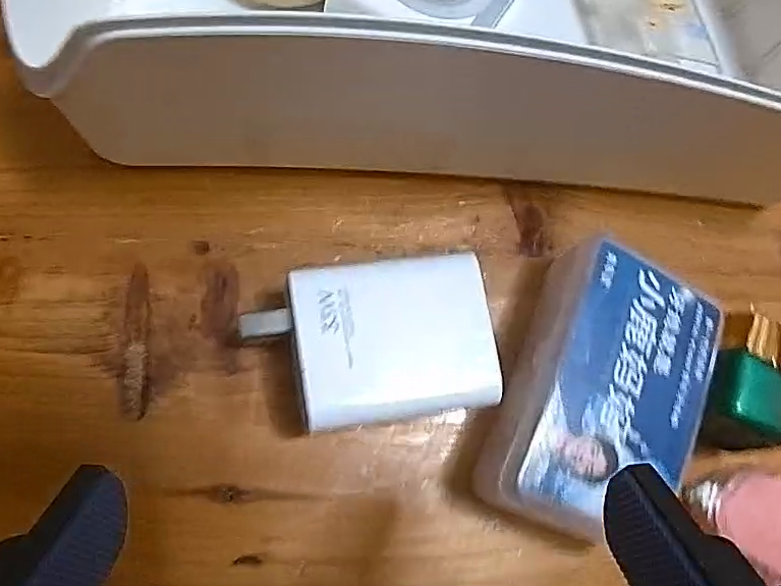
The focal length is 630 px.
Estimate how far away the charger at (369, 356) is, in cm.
16.8
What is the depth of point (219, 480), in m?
0.173
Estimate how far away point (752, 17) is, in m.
0.240
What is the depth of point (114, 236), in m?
0.185
